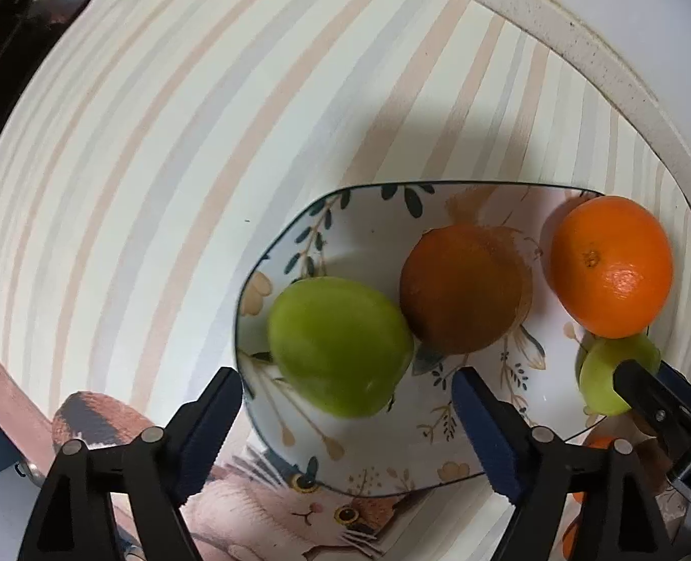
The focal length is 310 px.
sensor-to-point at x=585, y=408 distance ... 0.15 m
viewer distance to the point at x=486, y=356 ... 0.16 m
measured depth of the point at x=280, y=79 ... 0.16 m
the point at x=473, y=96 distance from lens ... 0.17 m
